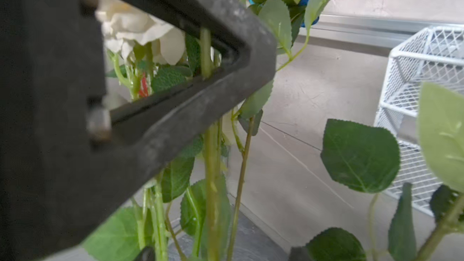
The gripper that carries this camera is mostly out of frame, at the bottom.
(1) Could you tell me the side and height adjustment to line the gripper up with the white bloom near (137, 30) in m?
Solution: I'd say 0.043 m to the left and 0.072 m up.
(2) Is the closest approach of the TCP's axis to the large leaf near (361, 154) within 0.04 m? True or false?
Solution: false
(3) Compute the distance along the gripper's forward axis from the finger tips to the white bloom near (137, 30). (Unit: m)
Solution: Close to 0.056 m.
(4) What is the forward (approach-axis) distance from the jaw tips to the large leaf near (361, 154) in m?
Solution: 0.052 m more.
